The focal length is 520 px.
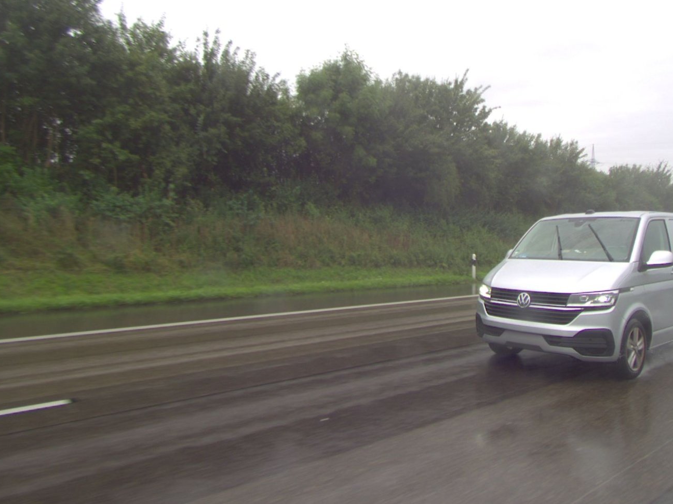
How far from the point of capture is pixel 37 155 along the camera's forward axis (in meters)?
18.7

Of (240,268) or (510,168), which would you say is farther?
(510,168)

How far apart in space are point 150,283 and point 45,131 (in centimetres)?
833

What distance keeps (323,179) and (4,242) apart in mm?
14506

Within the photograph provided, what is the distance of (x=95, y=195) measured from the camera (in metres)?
18.4

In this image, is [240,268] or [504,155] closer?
[240,268]

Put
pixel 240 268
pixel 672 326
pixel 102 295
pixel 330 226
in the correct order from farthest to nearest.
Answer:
pixel 330 226 > pixel 240 268 > pixel 102 295 > pixel 672 326

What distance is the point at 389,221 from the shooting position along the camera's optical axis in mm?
26451

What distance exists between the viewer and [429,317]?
9.93 metres

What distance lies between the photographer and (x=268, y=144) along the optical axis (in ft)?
74.3

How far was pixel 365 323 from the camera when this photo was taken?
9433 millimetres

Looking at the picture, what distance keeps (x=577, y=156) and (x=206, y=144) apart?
1121 inches

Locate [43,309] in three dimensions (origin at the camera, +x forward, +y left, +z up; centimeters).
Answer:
(1176, 637, -121)

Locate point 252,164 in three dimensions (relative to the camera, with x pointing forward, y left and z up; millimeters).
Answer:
(22194, 3536, 3583)

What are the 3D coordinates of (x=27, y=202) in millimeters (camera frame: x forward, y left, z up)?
(16317, 9356, 1462)

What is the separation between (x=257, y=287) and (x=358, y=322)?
628cm

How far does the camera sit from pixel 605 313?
17.9 ft

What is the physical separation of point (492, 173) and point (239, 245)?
59.4ft

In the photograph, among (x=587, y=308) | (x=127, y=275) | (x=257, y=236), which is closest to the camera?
(x=587, y=308)

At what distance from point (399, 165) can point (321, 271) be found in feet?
32.0

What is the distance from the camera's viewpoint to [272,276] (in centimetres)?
1807

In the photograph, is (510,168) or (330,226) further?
(510,168)

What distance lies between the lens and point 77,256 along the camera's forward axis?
15148 millimetres
